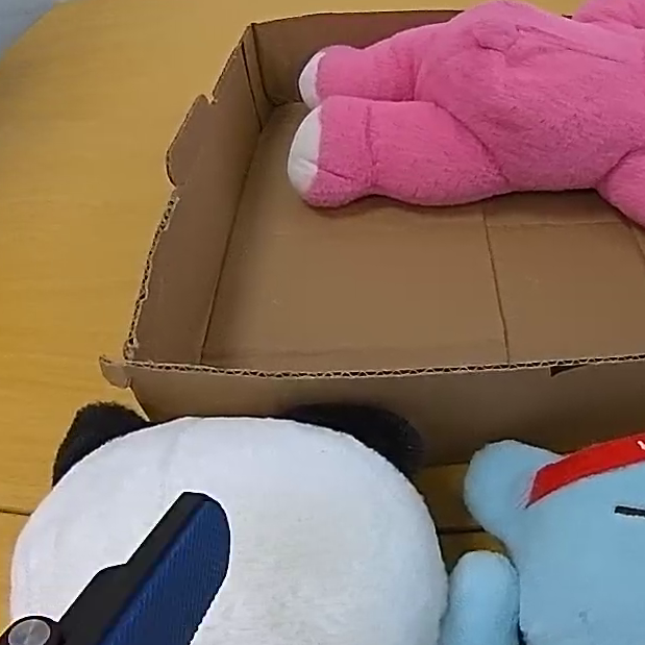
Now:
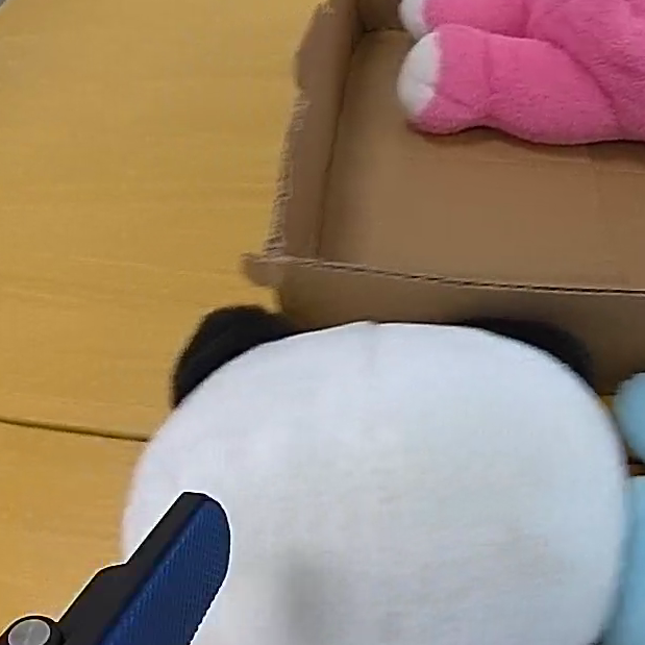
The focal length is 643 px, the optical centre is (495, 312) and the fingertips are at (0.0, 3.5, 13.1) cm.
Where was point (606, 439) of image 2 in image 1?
[411, 522]
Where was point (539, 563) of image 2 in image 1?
out of view
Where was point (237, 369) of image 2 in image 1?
[75, 467]
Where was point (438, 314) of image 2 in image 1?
[264, 404]
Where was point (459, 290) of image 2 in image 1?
[278, 382]
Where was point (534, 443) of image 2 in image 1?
[314, 533]
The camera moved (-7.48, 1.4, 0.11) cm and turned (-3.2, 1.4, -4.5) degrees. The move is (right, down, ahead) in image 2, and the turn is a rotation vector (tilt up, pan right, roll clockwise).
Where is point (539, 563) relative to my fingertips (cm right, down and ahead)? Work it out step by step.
In image 1: out of view, so can't triangulate
Depth by eye ≈ 15.8 cm
Right of the camera ≈ 1.1 cm
Down from the camera ≈ 6.5 cm
Offset = (right, down, depth) - fingertips = (1.1, 6.5, 15.8) - (0.0, 3.5, 13.1) = (1.1, 3.0, 2.7) cm
Between the fingers? no
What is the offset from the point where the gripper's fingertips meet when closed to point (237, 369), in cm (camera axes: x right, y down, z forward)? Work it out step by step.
In image 1: (75, 467)
Lens distortion: too large to triangulate
Depth by eye ≈ 18.2 cm
Right of the camera ≈ -7.8 cm
Down from the camera ≈ 1.7 cm
Offset = (right, down, depth) - fingertips = (-7.8, 1.7, 18.2) - (0.0, 3.5, 13.1) = (-7.8, -1.8, 5.1) cm
Between the fingers? no
